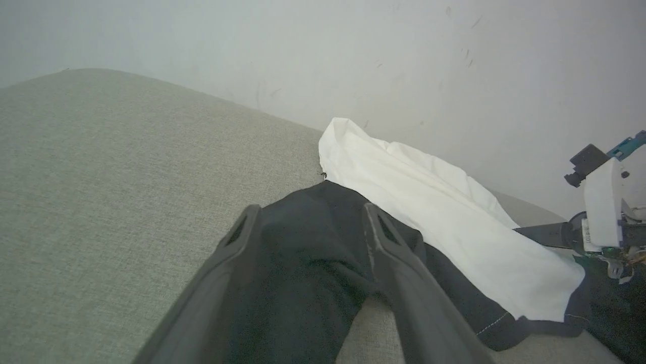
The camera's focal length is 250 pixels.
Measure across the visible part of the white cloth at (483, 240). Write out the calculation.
Physical size ≈ 32.3 cm
Edge pixels: (328, 125), (568, 303)
Apparent size = √((568 - 328)² + (303 - 125)²) = 299 px
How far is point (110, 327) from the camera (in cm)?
13.2
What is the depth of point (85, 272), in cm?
14.7
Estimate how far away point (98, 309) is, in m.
0.136
